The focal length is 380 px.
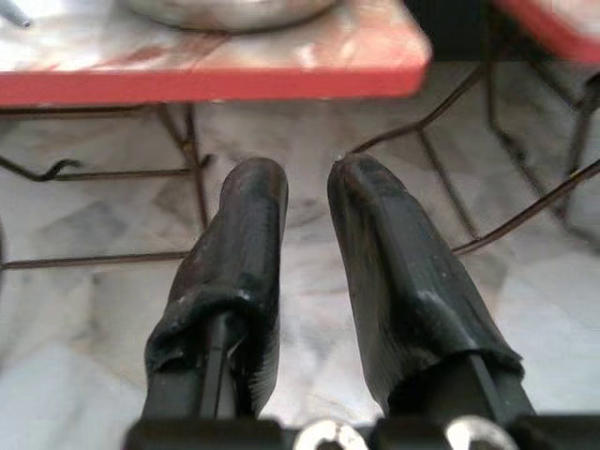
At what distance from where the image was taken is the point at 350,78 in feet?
0.698

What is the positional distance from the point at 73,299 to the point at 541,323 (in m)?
1.121

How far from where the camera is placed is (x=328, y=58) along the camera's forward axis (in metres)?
0.213

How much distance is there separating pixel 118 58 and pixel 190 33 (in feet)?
0.147

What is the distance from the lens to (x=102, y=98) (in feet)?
0.669

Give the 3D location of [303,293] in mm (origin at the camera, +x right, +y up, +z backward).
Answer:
(19, -190, -944)

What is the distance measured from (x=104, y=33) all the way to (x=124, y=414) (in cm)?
76.4

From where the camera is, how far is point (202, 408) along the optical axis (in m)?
0.061

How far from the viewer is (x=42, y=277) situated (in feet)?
3.049

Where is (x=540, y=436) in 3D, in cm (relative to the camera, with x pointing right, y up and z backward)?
(3.4, -3.1, -5.3)

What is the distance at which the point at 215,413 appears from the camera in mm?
61

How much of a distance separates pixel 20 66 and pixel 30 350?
2.766ft

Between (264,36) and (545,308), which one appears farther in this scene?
(545,308)

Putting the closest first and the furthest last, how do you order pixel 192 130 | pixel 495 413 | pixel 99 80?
pixel 495 413 → pixel 99 80 → pixel 192 130

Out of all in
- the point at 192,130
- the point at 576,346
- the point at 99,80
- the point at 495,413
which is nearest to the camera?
the point at 495,413

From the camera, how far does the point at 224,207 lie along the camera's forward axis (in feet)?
0.241

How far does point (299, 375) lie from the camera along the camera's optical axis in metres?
0.815

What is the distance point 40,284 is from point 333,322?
0.706 m

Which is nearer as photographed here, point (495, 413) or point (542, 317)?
point (495, 413)

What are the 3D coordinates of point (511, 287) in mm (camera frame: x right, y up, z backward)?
(561, -183, -980)

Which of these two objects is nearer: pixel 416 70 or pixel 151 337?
pixel 151 337

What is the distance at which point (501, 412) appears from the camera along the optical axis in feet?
0.201

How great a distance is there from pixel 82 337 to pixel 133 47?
2.694 ft
